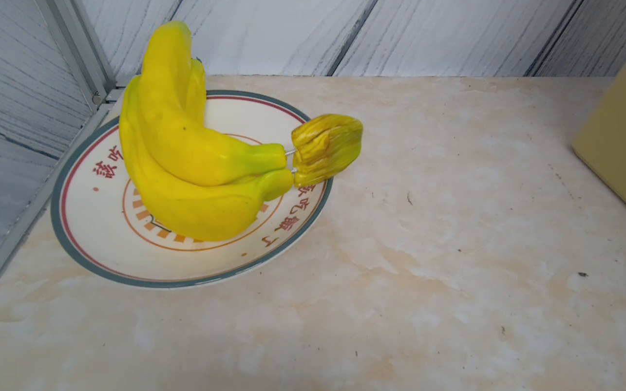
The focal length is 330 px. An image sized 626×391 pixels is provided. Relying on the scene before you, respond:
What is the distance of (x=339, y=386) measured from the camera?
6.26 inches

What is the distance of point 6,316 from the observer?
17.3cm

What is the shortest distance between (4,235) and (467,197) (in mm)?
397

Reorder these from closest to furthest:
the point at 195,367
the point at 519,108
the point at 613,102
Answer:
the point at 195,367 → the point at 613,102 → the point at 519,108

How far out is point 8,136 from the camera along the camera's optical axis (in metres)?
0.289

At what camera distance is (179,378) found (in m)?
0.156

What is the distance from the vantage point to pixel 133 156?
201mm

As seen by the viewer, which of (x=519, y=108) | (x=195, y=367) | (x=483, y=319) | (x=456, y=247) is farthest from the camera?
(x=519, y=108)

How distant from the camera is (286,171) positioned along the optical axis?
7.94 inches

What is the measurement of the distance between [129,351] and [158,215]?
0.248 feet

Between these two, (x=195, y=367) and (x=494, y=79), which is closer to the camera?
(x=195, y=367)

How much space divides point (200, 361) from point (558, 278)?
0.224m

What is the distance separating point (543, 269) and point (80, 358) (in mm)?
284

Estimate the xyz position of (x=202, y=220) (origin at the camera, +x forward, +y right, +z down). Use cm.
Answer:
(19.1, -6.7, 1.5)

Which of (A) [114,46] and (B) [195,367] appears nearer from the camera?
(B) [195,367]

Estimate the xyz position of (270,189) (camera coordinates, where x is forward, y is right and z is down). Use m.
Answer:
(0.198, -0.026, -0.002)

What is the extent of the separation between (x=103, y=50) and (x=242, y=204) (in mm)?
313

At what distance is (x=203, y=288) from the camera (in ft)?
0.635

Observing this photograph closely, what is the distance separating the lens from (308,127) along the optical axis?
0.632ft

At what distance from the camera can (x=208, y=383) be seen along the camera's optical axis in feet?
0.509

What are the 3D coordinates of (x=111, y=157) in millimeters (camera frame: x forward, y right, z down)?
(247, -155, -26)

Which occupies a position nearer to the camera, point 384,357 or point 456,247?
point 384,357
